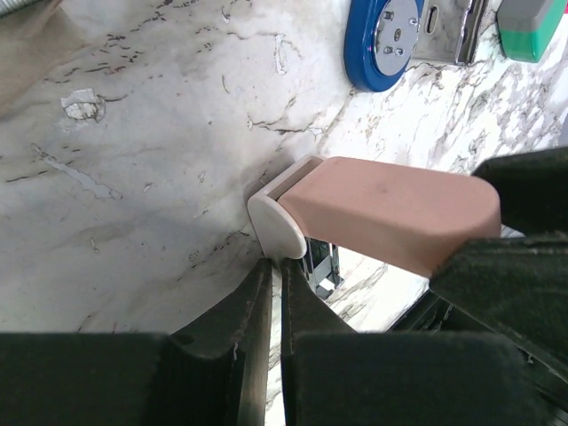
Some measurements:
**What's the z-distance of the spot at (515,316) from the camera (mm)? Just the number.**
73

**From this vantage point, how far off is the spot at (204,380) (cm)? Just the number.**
4.7

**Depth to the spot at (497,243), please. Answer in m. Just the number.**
0.071

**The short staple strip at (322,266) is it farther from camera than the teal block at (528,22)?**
No.

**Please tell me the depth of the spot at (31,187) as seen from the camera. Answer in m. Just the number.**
0.085

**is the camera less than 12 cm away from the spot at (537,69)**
No.

